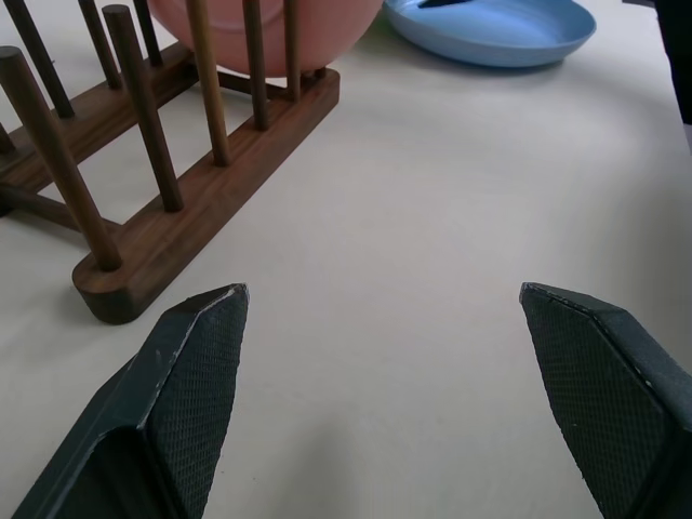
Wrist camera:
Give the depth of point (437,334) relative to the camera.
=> About 17.0 centimetres.
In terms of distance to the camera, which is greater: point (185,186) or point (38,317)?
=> I'd go with point (185,186).
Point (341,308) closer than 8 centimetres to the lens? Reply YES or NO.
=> NO
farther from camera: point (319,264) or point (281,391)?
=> Point (319,264) is further.
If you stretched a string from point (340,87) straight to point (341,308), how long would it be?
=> It's about 19.9 centimetres.
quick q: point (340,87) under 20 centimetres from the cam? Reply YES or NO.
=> NO
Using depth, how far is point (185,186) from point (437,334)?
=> Roughly 13.0 centimetres.
